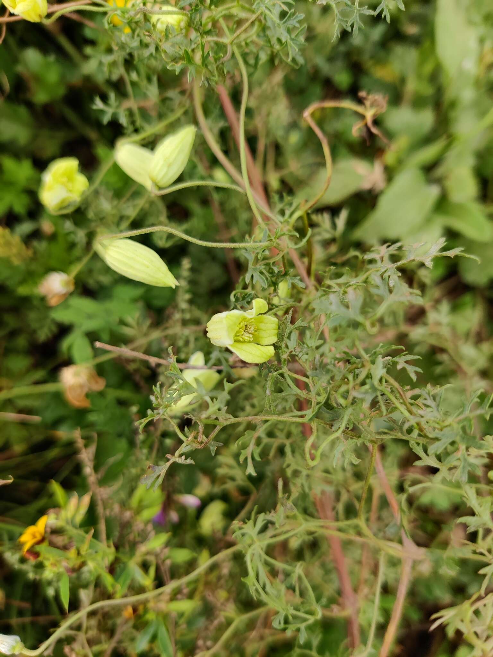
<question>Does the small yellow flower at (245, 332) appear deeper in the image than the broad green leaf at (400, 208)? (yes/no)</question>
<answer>No</answer>
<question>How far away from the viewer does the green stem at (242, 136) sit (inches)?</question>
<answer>7.0in</answer>
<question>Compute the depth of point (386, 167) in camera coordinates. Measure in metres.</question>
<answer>0.297m</answer>
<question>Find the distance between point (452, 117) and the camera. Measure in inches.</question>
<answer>11.4in</answer>
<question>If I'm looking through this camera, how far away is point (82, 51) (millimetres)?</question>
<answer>281mm</answer>
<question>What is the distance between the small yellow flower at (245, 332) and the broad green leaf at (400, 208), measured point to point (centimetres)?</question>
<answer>14.4cm</answer>
